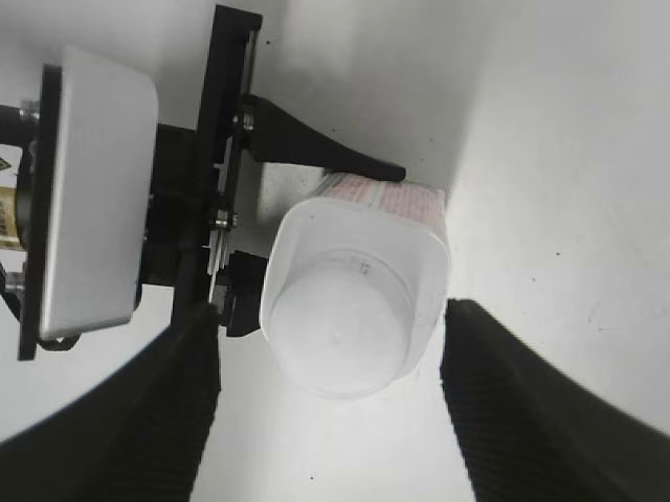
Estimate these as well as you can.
- Please tell me the depth of the cap seen at (337, 329) as seen from the camera. In metres, please.
- 0.135 meters
- What depth does the camera see point (298, 411) at in metres?
- 0.301 meters
- How much extra distance from the camera does point (632, 93) have compared with the bottle seen at (419, 224) in metres?
- 0.060 meters
- what's the real distance the cap seen at (337, 329) to the bottle seen at (419, 224)
In metres, please.
- 0.044 meters
- What's the difference between how far point (266, 16) is and how far point (99, 182) is from the camera in metres?
- 0.112 meters
- Determine the additional camera distance of point (76, 26) over point (526, 390). In metres, please.
- 0.176 meters
- Based on this photo, what's the distance between point (632, 93) and point (629, 349) in metres?
- 0.122 meters
- In this photo, does point (629, 349) lie less than 0.4 meters from the point the shot was taken from? Answer yes or no.
- Yes
